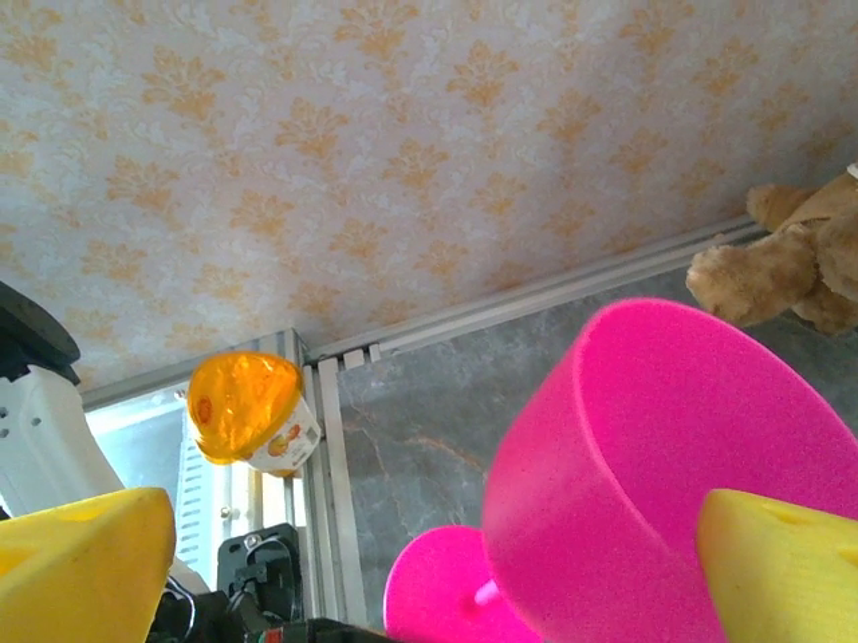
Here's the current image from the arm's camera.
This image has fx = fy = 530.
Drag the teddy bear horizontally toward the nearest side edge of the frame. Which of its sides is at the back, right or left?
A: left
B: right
A
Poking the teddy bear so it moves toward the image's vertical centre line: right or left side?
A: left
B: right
B
